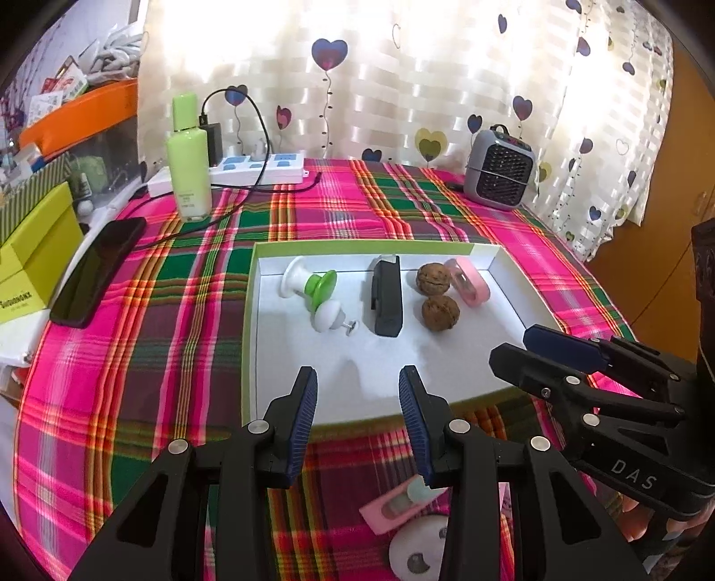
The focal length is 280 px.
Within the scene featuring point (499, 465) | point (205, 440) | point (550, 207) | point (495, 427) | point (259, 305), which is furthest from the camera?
point (550, 207)

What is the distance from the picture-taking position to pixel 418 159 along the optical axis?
52.8 centimetres

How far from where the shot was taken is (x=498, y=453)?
0.218 feet

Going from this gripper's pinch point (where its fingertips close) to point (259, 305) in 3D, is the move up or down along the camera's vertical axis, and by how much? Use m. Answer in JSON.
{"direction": "up", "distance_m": 0.033}

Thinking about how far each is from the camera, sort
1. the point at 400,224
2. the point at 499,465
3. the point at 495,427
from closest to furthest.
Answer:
the point at 499,465
the point at 495,427
the point at 400,224

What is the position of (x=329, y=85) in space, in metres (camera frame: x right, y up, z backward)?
(-0.048, 0.385, -0.370)

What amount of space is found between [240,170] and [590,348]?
0.428m

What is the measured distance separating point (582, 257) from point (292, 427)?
106.8 cm

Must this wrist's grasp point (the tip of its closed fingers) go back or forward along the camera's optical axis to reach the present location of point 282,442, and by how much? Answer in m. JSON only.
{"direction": "back", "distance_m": 0.059}

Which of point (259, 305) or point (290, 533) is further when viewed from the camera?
point (259, 305)

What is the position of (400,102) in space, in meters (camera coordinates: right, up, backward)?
(0.084, 0.390, -0.424)

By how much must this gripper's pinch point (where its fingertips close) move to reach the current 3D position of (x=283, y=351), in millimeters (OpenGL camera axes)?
(-50, 2, -52)

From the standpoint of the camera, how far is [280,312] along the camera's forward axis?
0.668 ft

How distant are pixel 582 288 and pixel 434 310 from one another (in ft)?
0.944

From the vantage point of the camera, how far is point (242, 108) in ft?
1.291

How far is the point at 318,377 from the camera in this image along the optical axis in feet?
0.570

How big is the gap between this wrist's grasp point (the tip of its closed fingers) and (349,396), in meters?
0.044

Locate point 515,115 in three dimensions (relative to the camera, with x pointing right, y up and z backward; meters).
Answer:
(0.386, 0.460, -0.469)

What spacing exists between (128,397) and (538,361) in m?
0.249

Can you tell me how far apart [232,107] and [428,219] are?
0.424 m

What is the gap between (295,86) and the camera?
1.208 ft

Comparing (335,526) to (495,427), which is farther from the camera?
(495,427)

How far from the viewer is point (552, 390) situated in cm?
9.4

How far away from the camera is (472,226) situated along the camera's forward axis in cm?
34.7

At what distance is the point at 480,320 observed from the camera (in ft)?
0.743

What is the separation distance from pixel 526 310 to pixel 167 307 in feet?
1.054

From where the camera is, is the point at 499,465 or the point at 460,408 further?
the point at 460,408
